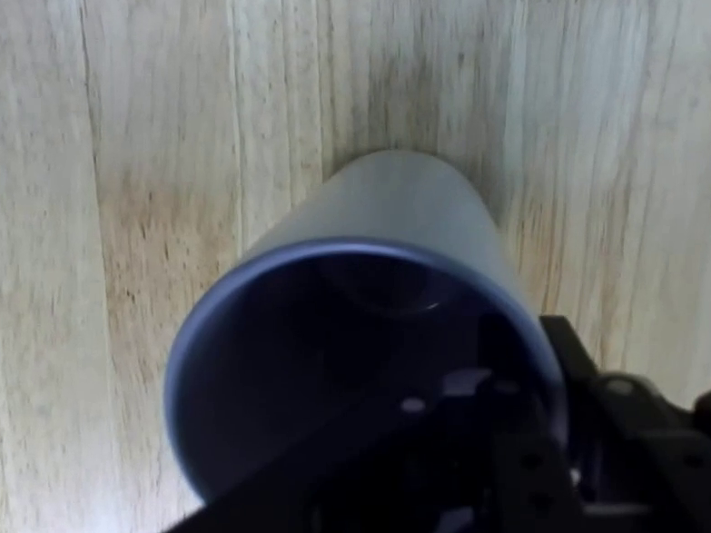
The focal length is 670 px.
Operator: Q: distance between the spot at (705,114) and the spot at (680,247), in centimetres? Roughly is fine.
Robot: 5 centimetres.
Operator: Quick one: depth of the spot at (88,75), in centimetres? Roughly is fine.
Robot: 25 centimetres.
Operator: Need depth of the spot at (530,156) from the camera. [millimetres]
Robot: 254 millimetres.
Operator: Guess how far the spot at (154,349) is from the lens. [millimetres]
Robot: 279 millimetres.
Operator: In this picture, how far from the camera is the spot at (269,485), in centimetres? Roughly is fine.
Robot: 10 centimetres.
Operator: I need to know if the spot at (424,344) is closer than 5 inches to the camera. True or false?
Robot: False.
